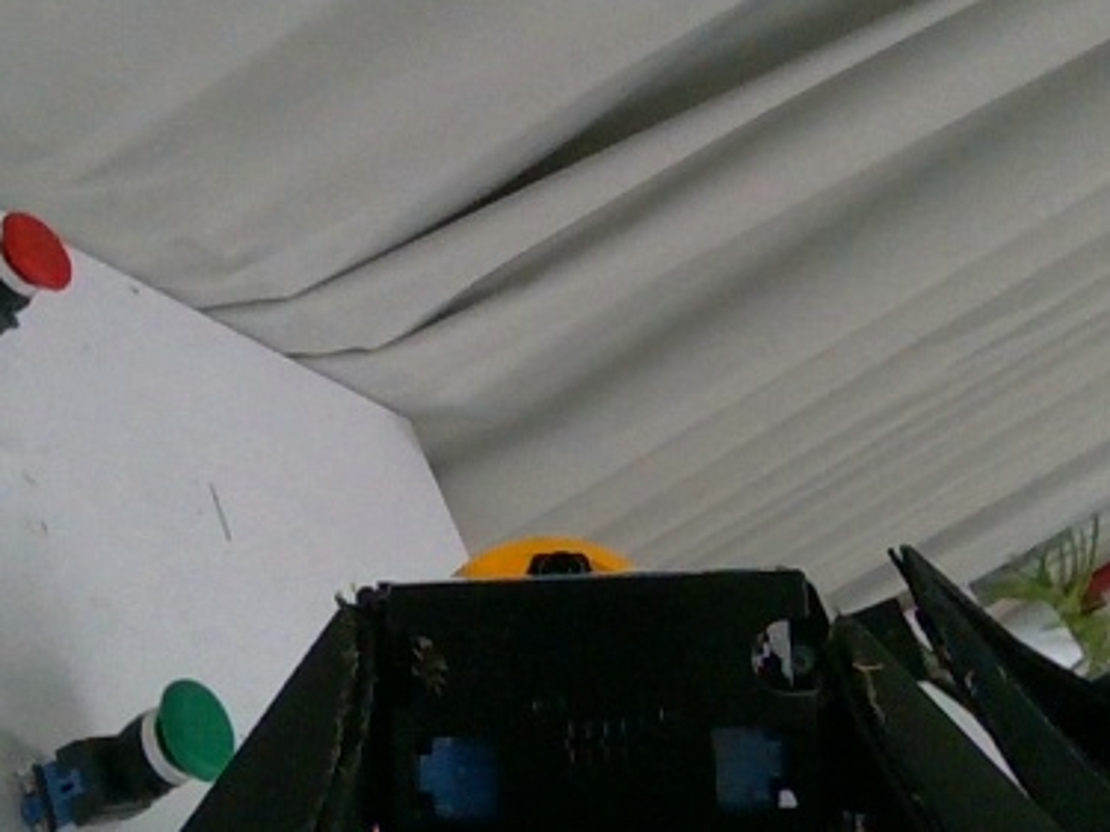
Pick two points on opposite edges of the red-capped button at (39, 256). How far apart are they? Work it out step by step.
Actual size ≈ 3.8 cm
Edge pixels: (2, 219), (67, 284)
Apparent size = √((67 - 2)² + (284 - 219)²) = 92 px
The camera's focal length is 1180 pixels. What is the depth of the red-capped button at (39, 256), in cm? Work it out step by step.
Depth = focal length × actual size / apparent size = 1180 × 3.8 / 92 = 48.7 cm
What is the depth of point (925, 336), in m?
1.172
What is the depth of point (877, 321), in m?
1.109
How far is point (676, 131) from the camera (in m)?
0.759
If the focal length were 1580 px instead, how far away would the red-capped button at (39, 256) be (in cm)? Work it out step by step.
Depth = focal length × actual size / apparent size = 1580 × 3.8 / 92 = 65.3 cm
